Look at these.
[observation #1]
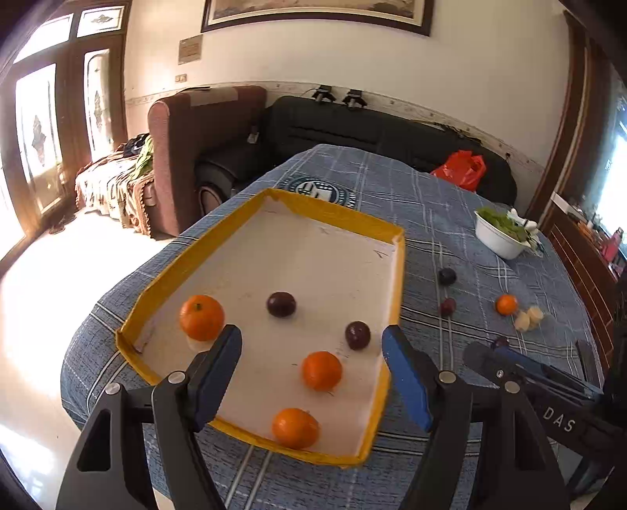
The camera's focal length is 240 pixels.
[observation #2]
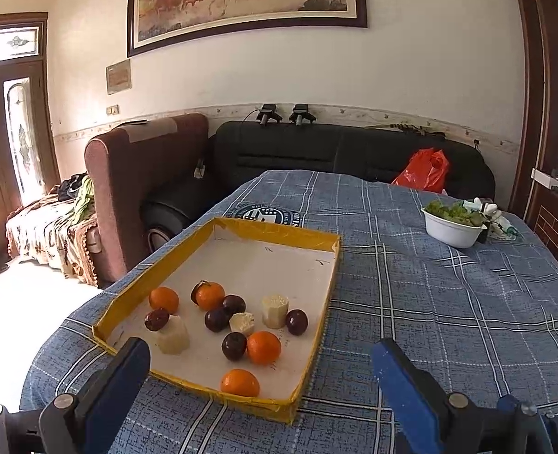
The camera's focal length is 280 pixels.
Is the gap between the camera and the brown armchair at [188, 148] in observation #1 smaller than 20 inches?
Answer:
no
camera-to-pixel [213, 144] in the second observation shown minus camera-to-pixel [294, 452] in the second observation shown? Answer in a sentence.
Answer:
From the viewpoint, pixel [213, 144] in the second observation shown is farther than pixel [294, 452] in the second observation shown by approximately 64.7 inches.
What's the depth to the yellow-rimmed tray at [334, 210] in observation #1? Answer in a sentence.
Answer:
The depth of the yellow-rimmed tray at [334, 210] in observation #1 is 14.3 inches.
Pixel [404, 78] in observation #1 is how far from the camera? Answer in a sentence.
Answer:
In camera coordinates, pixel [404, 78] in observation #1 has a depth of 48.1 inches.
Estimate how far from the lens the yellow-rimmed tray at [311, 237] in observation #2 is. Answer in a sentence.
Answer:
The image puts the yellow-rimmed tray at [311, 237] in observation #2 at a depth of 18.4 inches.
